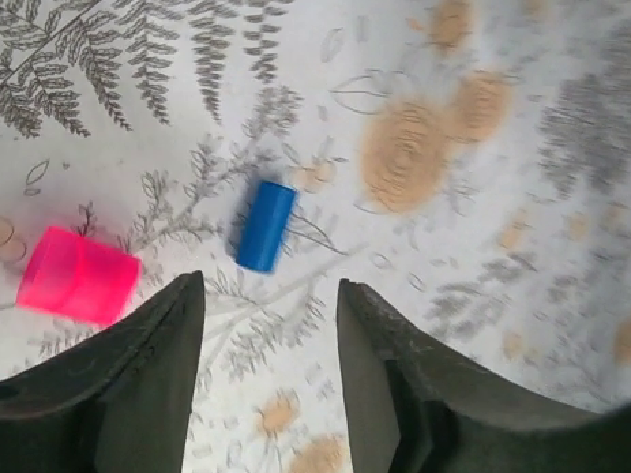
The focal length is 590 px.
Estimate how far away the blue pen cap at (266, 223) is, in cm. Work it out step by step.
Actual size ≈ 3.2 cm
Opposite edges: (253, 268), (279, 184)
Size in pixels = sqrt((279 - 253)^2 + (268 - 184)^2) = 88 px
Distance = focal length * actual size / size in pixels = 590 * 3.2 / 88 = 21.5 cm
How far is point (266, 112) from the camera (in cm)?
20.6
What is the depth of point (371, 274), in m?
0.247
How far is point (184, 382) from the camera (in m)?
0.122
